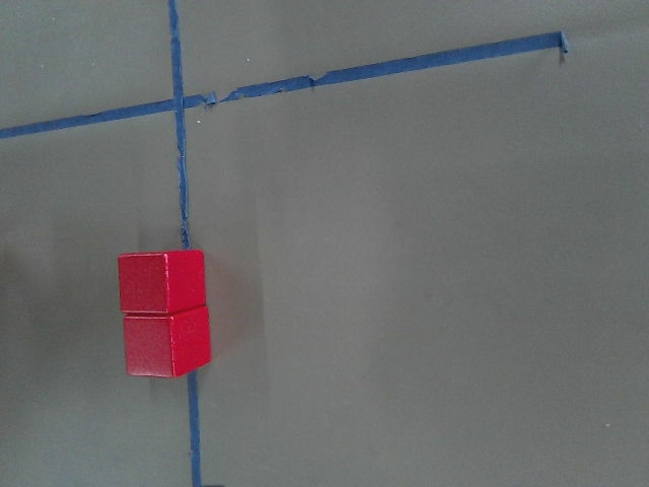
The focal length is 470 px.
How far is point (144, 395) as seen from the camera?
44.1 cm

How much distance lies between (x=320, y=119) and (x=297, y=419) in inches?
9.70

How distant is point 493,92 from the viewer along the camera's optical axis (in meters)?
0.331

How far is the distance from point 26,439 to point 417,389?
0.422 m

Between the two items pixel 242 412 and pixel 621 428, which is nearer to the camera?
pixel 621 428

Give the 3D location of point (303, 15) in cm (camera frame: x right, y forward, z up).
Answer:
(-1.8, 37.7, 18.2)

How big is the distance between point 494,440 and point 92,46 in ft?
1.614

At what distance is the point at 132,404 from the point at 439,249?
32.3 centimetres

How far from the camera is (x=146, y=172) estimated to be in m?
0.433

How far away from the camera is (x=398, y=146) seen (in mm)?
355

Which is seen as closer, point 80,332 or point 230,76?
point 230,76

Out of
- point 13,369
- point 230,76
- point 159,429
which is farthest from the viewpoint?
point 13,369

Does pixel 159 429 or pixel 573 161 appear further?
pixel 159 429

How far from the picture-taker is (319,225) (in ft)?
1.239

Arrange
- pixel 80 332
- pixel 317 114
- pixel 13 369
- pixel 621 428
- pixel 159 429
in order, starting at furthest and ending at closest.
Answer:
pixel 13 369
pixel 80 332
pixel 159 429
pixel 317 114
pixel 621 428

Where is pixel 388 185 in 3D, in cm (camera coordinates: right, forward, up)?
(4.8, 35.8, 4.3)

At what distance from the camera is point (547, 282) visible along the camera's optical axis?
0.323 m

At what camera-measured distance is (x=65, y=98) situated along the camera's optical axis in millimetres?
463

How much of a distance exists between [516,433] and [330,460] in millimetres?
146

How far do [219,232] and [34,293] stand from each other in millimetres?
229

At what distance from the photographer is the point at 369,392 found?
367mm

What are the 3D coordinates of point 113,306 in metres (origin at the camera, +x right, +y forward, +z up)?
(-0.204, 0.450, -0.062)

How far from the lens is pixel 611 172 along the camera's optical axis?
308mm
